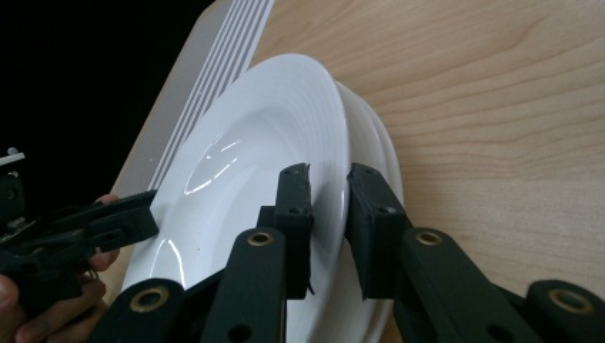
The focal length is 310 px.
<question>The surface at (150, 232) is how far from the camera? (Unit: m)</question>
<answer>0.224 meters.</answer>
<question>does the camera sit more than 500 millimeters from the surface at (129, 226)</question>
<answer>No.</answer>
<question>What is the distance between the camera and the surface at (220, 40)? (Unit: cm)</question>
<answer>49.1 centimeters.</answer>
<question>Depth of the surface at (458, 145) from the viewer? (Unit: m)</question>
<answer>0.151 meters.</answer>
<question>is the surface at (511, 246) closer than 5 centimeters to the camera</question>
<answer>No.</answer>
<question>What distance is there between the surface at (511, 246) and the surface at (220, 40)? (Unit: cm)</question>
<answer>48.9 centimeters.</answer>
